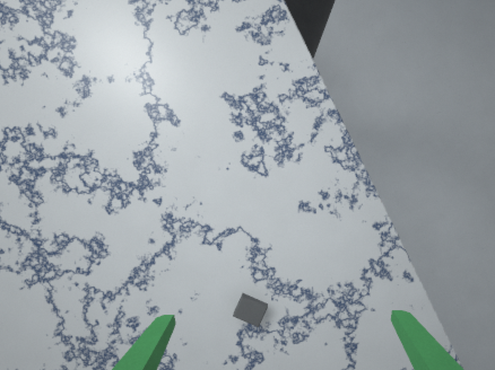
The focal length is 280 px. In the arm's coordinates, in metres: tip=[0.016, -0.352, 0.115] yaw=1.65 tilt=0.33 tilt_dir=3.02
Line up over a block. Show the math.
Block: pixel (250, 309)
Going straight down, the gripper lands at: (267, 238)
Offset right in the image ≈ -0.020 m
Offset up in the image ≈ -0.072 m
Image right, in the arm's axes = (cos(yaw), sin(yaw)) = (cos(1.65), sin(1.65)) = (-0.079, 0.997)
Image up, in the arm's axes = (-sin(yaw), cos(yaw)) = (-0.997, -0.079)
Move = offset right · image right + offset up · image up = -0.020 · (-0.079, 0.997) + (-0.072) · (-0.997, -0.079) = (0.073, -0.014) m
Target = tip + move = (0.016, -0.352) + (0.073, -0.014) = (0.089, -0.366) m
Length of the move = √(0.073² + (-0.014)²) = 0.074 m
Already lined up (within 0.02 m)? 0.074 ≥ 0.02, so no
